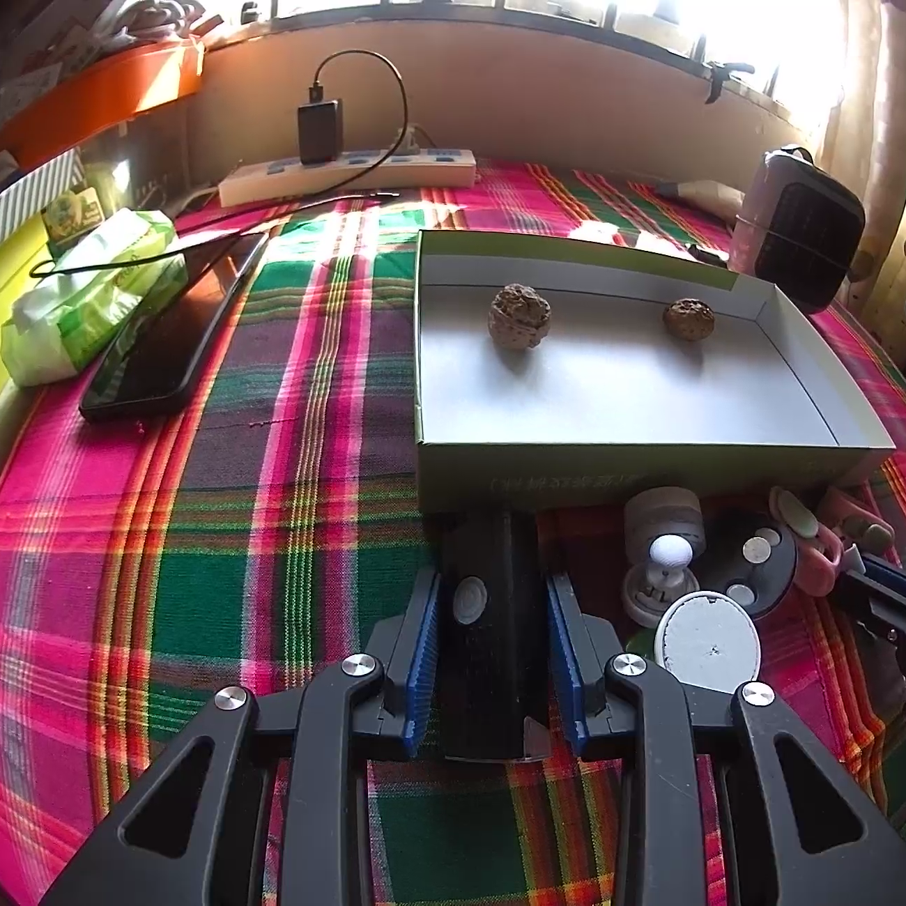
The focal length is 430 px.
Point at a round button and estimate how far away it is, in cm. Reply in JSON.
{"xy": [470, 596], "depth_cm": 10.8}
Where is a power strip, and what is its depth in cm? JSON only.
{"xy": [435, 168], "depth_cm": 32.1}
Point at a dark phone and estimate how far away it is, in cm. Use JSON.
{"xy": [149, 369], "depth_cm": 15.8}
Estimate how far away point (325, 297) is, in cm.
20.8
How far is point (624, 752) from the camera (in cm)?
6.5
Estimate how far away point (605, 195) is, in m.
0.39
